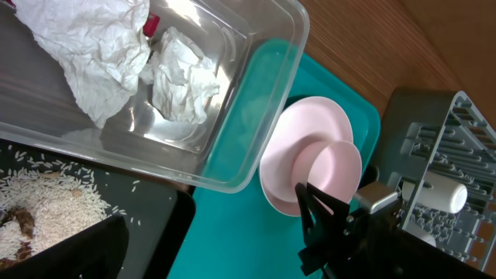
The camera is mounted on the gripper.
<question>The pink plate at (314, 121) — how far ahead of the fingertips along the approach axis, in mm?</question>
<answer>302 mm</answer>
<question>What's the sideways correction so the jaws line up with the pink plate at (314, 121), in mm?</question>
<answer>right: 105 mm</answer>
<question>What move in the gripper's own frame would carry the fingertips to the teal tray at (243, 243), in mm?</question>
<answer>left: 7 mm, down: 233 mm, forward: 198 mm</answer>
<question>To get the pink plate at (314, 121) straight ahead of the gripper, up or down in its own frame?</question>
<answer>down</answer>
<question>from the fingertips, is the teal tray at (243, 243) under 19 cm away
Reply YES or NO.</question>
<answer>NO</answer>
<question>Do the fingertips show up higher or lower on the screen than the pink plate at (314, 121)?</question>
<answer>lower</answer>
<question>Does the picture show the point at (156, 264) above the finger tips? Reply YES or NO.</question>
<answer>NO</answer>
